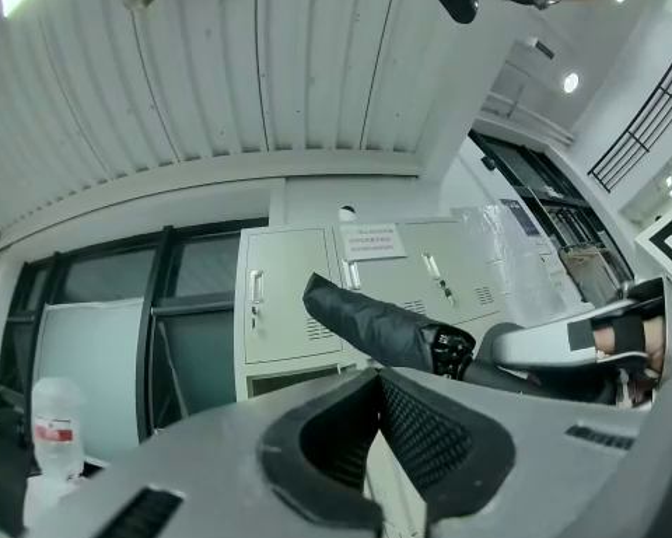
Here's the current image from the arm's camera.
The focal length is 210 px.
1. Locate the umbrella with one point.
[371, 321]
